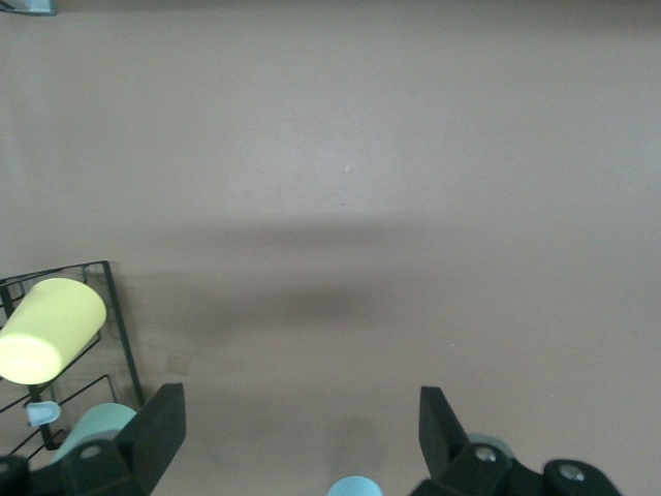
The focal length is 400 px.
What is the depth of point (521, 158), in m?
0.485
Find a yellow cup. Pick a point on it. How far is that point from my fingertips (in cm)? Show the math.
Where the fingertips would meet: at (306, 395), depth ≈ 16.4 cm
Yellow cup: at (60, 314), depth ≈ 37.3 cm
Ahead = object depth - fingertip depth = 37.3 - 16.4 = 20.9 cm
Right of the fingertips ≈ -24.6 cm
Down from the fingertips ≈ 0.2 cm
Distance = sqrt(ahead^2 + right^2 + down^2) = sqrt(20.9^2 + (-24.6)^2 + 0.2^2) = 32.3 cm
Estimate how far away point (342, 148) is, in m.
0.478
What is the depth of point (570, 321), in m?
0.515
